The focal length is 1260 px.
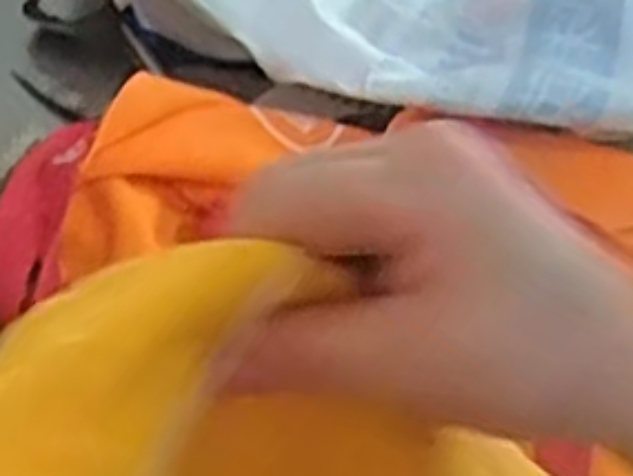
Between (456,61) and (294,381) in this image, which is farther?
(456,61)

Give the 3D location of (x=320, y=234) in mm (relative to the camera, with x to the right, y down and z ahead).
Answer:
(1, -1, 333)

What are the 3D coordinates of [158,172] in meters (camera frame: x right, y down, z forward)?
(-0.099, -0.041, 0.787)

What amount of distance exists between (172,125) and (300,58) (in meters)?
0.11

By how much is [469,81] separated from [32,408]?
0.62 m

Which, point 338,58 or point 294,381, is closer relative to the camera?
point 294,381

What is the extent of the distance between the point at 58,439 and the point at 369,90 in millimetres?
590

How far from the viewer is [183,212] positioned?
81.2cm

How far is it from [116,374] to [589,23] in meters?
0.65

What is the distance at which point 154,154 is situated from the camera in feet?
2.56

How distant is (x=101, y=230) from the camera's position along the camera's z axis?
2.465 ft

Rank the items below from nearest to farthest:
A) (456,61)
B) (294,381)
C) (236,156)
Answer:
(294,381)
(236,156)
(456,61)

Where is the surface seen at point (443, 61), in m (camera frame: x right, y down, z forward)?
(0.089, -0.124, 0.881)

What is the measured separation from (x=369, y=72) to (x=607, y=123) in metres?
0.17

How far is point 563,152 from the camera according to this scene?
2.790 feet

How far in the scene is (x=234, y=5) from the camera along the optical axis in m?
0.85

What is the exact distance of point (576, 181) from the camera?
838 millimetres

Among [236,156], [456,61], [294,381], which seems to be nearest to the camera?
[294,381]

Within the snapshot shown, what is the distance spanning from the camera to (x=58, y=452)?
28.8cm

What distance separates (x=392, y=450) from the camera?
1.257 ft

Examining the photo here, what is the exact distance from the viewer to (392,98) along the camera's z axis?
851 mm

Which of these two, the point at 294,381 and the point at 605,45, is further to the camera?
the point at 605,45

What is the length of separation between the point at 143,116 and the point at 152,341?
1.571 ft
